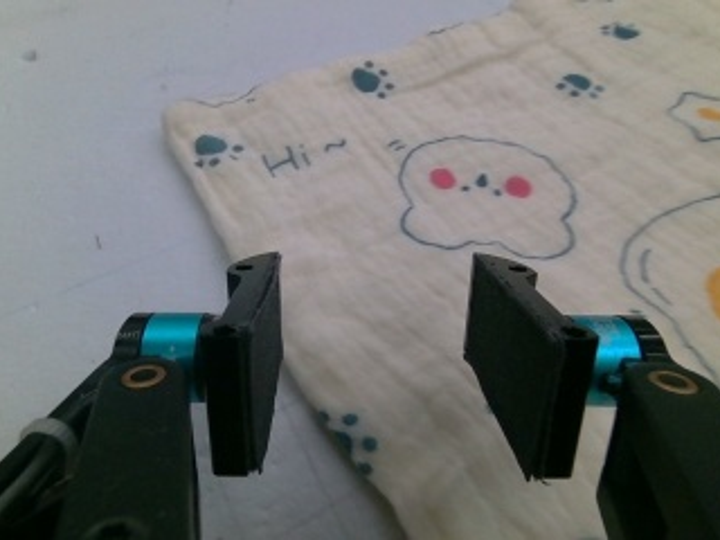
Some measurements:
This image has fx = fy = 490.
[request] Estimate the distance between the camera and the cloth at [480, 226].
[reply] Roughly 0.15 m from the viewpoint.
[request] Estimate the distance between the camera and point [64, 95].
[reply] Roughly 0.17 m from the viewpoint.
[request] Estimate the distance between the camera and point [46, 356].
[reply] Roughly 0.12 m from the viewpoint.
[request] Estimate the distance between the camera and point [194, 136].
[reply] Roughly 0.16 m from the viewpoint.
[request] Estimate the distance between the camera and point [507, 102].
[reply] Roughly 0.19 m from the viewpoint.
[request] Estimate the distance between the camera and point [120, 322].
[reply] Roughly 0.12 m from the viewpoint.
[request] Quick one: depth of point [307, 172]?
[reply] 0.16 m from the camera.
